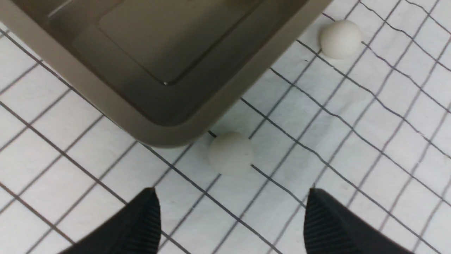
For the ball at <340, 37>, the width is 4cm.
Seen from the camera, the ball at <340, 37> lies at a depth of 32cm.
